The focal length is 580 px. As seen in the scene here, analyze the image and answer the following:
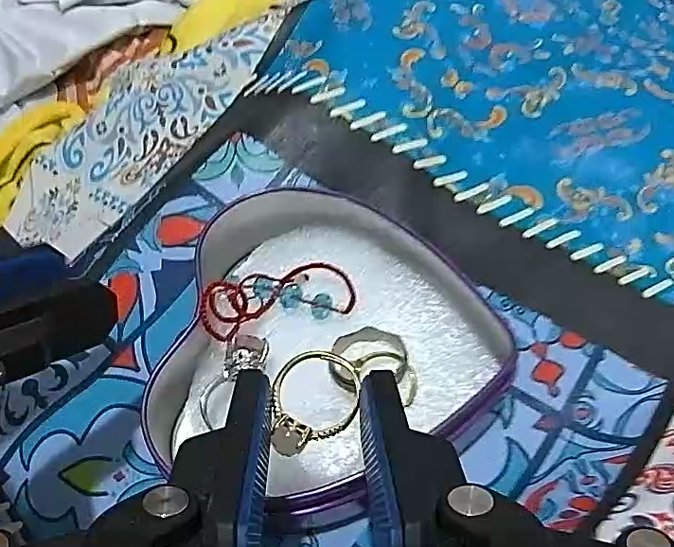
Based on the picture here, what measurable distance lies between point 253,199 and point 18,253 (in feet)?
0.247

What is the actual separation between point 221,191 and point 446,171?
8.8 centimetres

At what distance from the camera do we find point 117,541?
69 mm

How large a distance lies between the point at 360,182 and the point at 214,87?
0.340ft

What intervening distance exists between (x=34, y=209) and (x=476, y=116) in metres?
0.242

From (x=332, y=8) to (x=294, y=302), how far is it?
0.168 metres

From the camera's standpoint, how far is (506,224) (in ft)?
0.700

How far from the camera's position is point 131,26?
0.566 meters

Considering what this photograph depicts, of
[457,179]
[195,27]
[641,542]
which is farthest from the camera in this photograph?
[195,27]

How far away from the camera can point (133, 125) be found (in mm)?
285

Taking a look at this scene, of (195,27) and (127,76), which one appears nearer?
(127,76)

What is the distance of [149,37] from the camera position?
1.867 feet

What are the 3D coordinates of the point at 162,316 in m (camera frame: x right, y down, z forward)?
(-0.062, 0.016, 0.202)

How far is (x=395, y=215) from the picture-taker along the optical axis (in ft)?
0.714

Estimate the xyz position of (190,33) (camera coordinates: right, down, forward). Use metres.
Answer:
(-0.105, -0.174, 0.392)

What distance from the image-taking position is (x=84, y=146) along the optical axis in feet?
0.964

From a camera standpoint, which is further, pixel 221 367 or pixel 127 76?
pixel 127 76

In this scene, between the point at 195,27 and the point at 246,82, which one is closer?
the point at 246,82

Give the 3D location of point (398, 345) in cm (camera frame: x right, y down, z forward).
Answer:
(1.7, 2.0, 16.3)

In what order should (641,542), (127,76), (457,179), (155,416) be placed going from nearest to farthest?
1. (641,542)
2. (155,416)
3. (457,179)
4. (127,76)

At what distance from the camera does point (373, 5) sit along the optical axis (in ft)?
0.852

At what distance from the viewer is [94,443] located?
17.2cm

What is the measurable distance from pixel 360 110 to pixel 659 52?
17.1cm
